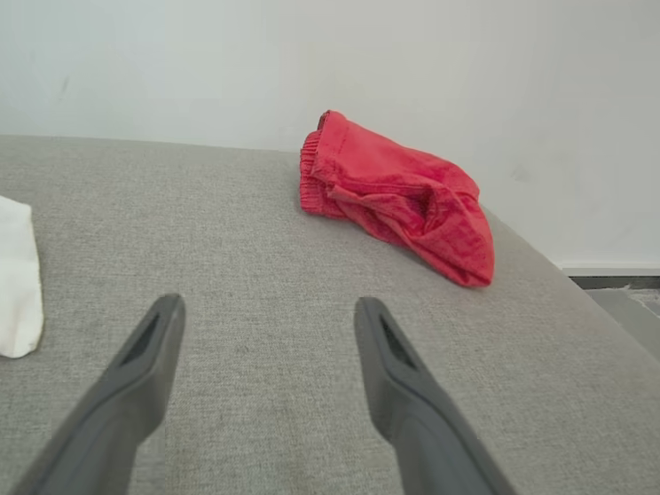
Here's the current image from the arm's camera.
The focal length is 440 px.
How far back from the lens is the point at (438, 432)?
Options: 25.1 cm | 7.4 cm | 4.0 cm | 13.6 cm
7.4 cm
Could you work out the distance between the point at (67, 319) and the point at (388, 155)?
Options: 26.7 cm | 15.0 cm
26.7 cm
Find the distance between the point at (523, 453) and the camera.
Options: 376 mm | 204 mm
204 mm
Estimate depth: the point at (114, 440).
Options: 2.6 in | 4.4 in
2.6 in
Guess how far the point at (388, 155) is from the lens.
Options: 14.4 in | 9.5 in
14.4 in
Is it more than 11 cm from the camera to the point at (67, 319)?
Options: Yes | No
Yes
